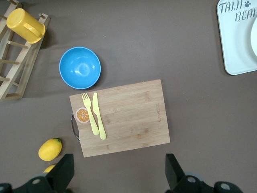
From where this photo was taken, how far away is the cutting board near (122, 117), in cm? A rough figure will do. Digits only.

56

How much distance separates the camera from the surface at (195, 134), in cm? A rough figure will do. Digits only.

58

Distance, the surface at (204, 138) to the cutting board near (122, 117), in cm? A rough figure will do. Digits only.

32

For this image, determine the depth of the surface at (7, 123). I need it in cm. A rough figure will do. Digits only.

58

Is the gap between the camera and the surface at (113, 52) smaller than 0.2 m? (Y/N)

N

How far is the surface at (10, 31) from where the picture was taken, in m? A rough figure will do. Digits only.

0.51

